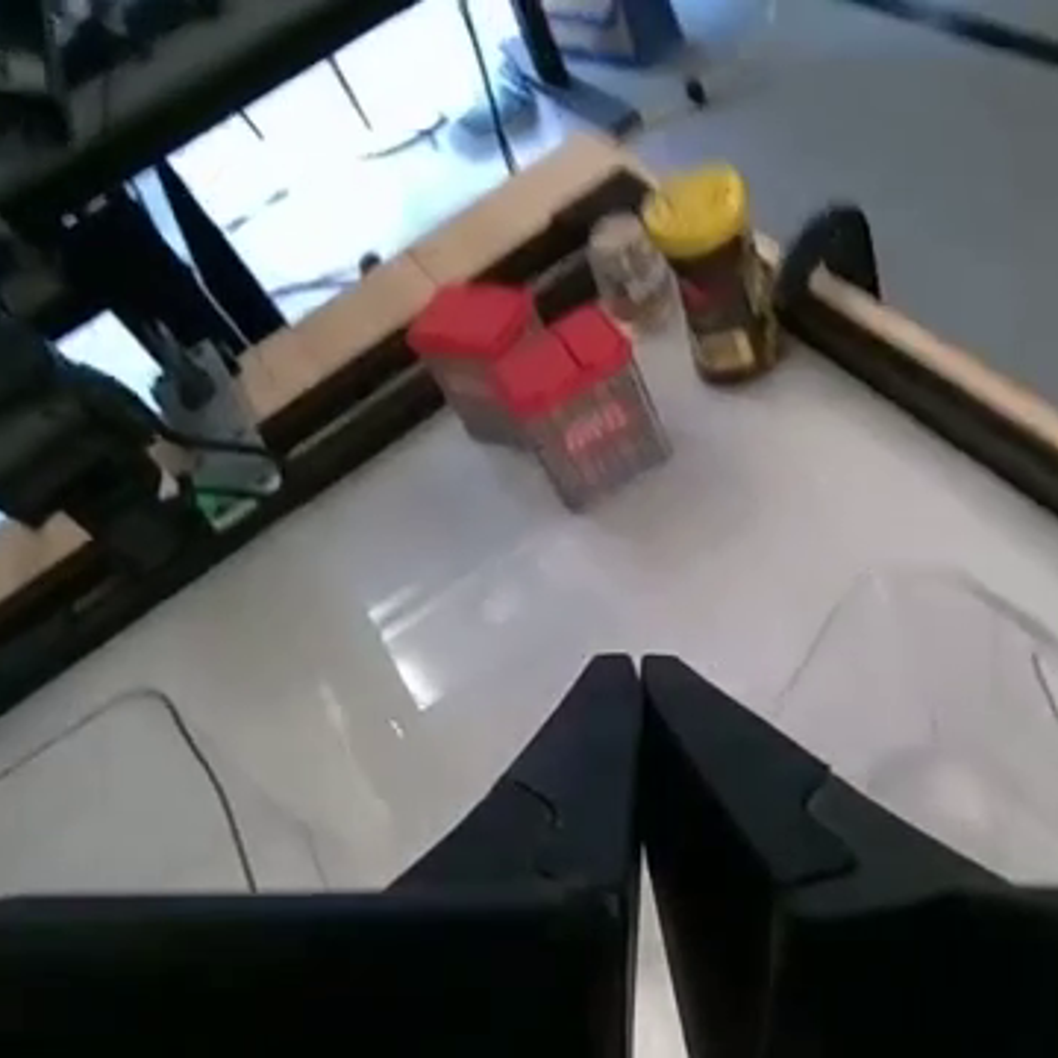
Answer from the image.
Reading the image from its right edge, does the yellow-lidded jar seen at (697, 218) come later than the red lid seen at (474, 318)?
no
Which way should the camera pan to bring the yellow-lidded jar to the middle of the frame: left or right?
right
